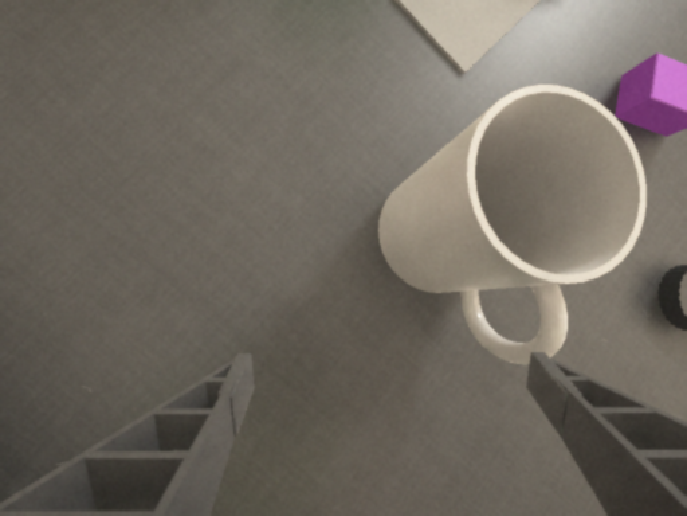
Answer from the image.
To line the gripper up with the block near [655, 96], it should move 18.7 cm right and 10.3 cm up.
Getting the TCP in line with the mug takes 8.3 cm right and 4.7 cm up.
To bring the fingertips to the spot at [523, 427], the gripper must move 9.6 cm right, 9.7 cm down and 9.0 cm forward.
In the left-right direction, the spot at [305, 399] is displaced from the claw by 3.9 cm left.
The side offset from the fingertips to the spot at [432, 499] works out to 3.5 cm right.
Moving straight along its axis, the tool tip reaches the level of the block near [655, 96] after 16.5 cm.
